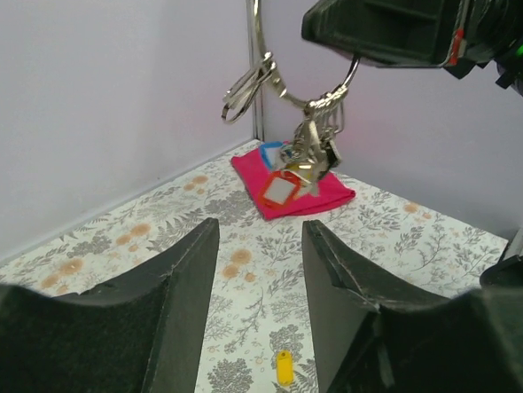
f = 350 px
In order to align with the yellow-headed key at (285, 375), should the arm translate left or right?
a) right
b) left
a
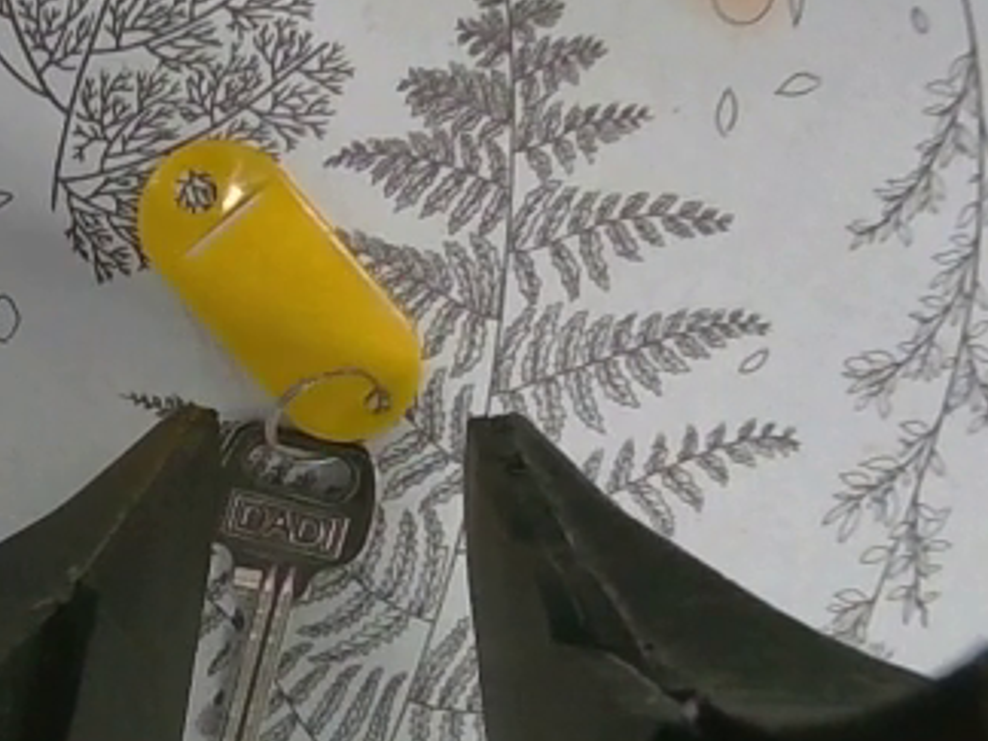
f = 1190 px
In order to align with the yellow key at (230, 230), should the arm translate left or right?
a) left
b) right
a
